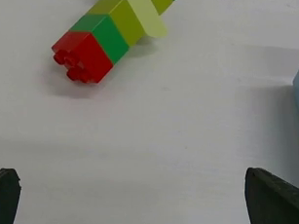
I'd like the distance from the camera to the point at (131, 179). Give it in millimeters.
246 mm.
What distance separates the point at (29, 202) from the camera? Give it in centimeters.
23.1 cm.
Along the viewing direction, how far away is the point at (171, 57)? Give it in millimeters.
317 mm.
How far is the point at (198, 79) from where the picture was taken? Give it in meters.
0.304 m.
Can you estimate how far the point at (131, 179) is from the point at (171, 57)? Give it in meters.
0.118 m.
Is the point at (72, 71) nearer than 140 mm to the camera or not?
Nope.
